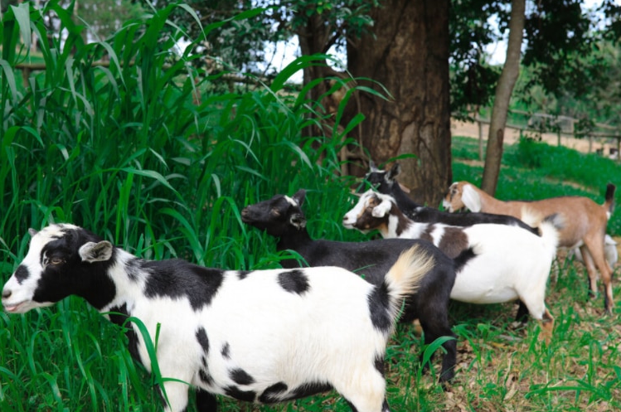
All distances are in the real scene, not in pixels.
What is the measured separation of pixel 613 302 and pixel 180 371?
14.1 feet

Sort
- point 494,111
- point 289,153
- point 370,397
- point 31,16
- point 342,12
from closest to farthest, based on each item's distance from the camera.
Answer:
point 370,397 → point 31,16 → point 289,153 → point 342,12 → point 494,111

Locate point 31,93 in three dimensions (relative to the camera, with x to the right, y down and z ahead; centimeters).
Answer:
(-131, -53, 306)

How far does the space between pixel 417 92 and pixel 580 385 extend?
11.2 feet

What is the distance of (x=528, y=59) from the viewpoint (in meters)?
7.76

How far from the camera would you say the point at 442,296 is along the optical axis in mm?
3670

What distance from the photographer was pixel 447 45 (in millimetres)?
6388

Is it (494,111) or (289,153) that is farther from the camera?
(494,111)

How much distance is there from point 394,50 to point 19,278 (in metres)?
4.53

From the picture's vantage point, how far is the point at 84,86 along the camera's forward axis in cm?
317

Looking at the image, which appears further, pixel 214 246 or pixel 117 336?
pixel 214 246

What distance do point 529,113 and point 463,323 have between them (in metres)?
5.43

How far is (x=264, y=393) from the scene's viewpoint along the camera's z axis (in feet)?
8.36

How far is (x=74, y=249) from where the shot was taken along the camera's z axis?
245 cm

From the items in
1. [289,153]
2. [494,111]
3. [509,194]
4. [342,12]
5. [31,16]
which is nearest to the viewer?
[31,16]

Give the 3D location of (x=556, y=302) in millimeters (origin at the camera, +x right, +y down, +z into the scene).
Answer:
(1984, 775, 5237)

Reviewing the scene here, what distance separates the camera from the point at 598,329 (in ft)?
15.8

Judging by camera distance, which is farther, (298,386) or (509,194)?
(509,194)

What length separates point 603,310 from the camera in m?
5.43

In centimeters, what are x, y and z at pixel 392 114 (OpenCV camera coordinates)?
(79, -88, 625)

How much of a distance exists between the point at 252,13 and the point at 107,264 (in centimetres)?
154

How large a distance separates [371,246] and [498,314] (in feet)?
5.57

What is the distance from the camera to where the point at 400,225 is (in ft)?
14.5
